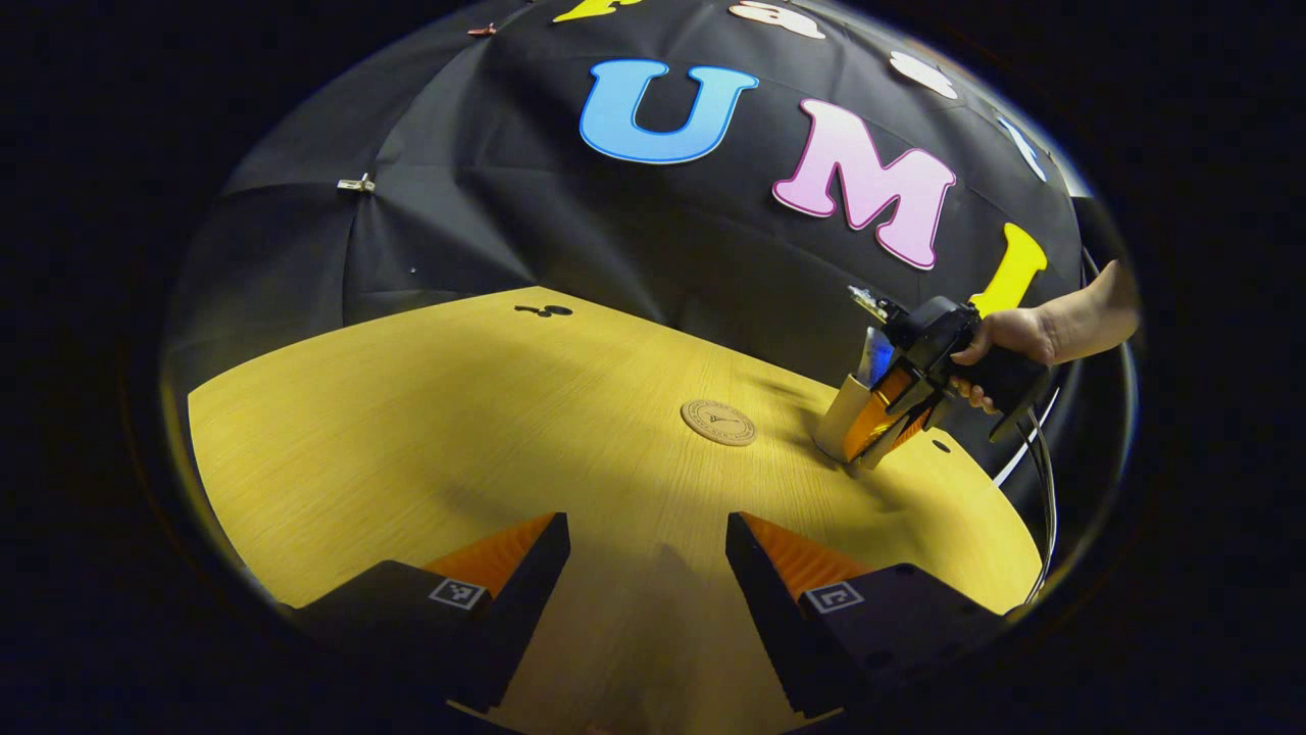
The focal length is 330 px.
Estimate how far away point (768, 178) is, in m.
0.451
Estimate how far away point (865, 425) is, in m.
0.300
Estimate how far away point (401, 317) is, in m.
0.337
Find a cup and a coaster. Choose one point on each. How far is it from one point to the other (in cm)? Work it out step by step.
Cup: pixel (842, 423), depth ≈ 33.9 cm
Coaster: pixel (719, 422), depth ≈ 35.2 cm
Offset across the image ≈ 15.1 cm
Depth offset = 35.2 - 33.9 = 1.3 cm
Straight-line distance = √(offset across the image² + depth offset²) = √(15.1² + 1.3²) = 15.2 cm
